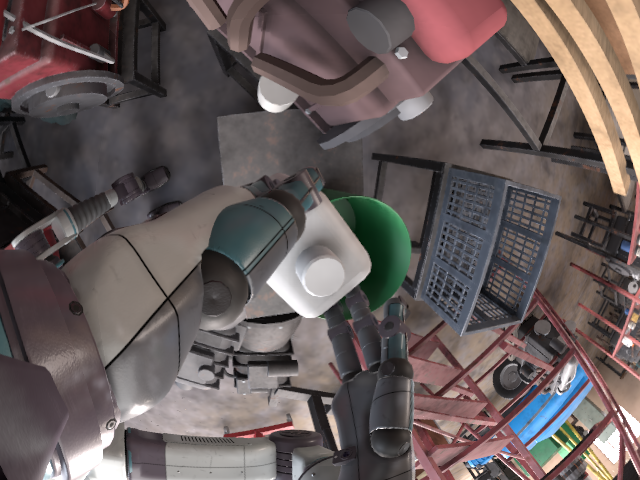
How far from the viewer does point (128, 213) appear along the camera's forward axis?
1.351m

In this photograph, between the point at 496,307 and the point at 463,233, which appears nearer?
the point at 463,233

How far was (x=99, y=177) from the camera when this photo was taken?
1.243 m

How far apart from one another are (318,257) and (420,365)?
158.6 cm

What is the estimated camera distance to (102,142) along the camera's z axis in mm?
1190

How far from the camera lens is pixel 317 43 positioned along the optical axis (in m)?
0.376

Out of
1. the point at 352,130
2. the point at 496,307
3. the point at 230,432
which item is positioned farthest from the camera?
the point at 230,432

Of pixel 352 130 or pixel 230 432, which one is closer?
pixel 352 130

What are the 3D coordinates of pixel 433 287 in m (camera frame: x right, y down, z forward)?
(0.429, 0.180, 1.023)

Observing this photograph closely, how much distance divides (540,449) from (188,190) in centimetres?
544.8

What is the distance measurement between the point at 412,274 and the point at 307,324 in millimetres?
783

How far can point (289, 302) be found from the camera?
0.286 m

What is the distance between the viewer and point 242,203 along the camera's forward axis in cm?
12.3

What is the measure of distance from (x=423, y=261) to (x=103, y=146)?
1.686 meters

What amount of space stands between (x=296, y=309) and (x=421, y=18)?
357 mm

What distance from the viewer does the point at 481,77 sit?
1.022 metres

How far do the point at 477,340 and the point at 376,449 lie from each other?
274.5 centimetres

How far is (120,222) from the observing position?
1353mm

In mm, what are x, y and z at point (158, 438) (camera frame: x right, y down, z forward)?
(-287, 353, 370)

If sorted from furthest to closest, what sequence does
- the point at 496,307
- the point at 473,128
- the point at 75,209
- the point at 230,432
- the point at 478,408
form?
the point at 230,432
the point at 473,128
the point at 478,408
the point at 496,307
the point at 75,209

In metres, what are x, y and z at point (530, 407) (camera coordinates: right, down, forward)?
(2.198, 1.749, 2.080)

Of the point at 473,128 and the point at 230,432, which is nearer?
the point at 473,128

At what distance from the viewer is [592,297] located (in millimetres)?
2986
